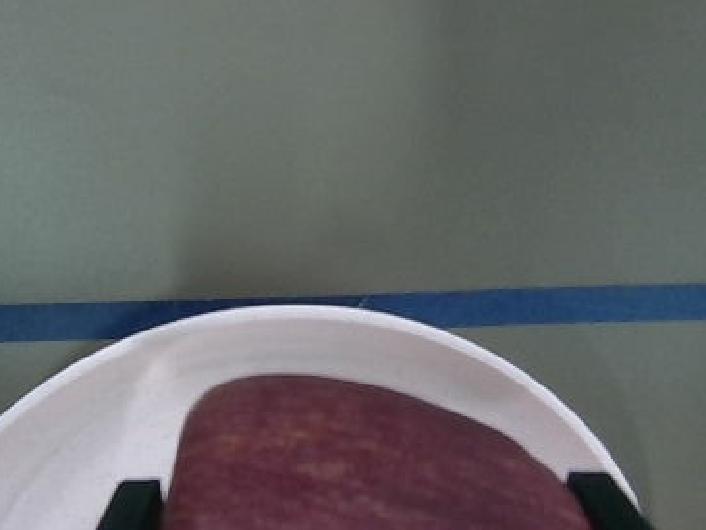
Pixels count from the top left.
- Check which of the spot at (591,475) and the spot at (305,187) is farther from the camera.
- the spot at (305,187)
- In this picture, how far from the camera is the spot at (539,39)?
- around 0.229 m
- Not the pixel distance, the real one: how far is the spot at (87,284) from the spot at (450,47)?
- around 0.107 m
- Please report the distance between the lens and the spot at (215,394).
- around 0.161 m
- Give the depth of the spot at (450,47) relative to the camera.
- around 0.225 m
